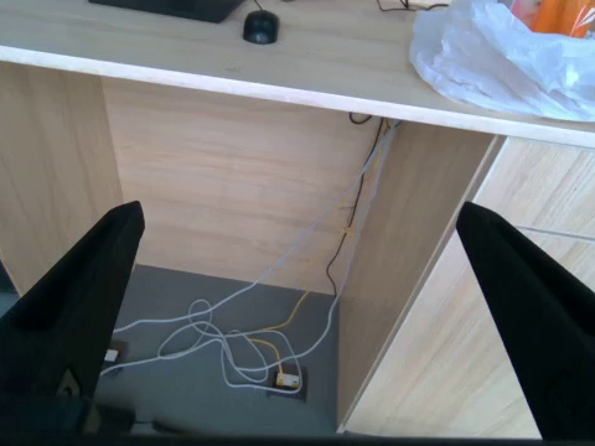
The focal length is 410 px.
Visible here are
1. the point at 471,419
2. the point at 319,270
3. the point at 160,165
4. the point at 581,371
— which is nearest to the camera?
the point at 581,371

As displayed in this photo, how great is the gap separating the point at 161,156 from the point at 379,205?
0.592 metres

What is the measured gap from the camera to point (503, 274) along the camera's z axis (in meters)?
0.110

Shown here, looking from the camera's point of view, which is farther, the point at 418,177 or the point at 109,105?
the point at 109,105

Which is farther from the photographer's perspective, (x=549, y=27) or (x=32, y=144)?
(x=32, y=144)

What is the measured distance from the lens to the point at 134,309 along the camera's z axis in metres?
1.289

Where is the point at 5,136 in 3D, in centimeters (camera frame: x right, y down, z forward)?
(-50.9, -15.0, 68.2)

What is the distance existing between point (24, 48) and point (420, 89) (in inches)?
18.47

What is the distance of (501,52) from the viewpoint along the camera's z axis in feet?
1.486

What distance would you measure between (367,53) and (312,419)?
37.93 inches

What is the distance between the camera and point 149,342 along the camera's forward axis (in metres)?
1.225

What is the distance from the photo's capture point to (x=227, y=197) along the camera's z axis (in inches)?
46.42

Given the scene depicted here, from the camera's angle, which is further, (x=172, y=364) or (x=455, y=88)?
(x=172, y=364)

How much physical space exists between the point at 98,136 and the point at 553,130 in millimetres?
940

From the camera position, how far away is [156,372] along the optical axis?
116.9cm

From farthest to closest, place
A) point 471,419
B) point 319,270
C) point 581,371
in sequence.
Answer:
point 319,270 → point 471,419 → point 581,371

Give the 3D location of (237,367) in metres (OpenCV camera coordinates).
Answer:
(-0.179, 0.434, 1.206)

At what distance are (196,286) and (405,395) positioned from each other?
0.762 metres

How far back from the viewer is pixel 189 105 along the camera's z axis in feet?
3.264

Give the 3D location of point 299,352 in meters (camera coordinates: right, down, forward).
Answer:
(0.006, 0.402, 1.255)

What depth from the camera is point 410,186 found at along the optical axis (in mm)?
818

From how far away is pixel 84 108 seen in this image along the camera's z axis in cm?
90.6

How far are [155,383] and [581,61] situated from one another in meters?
1.183
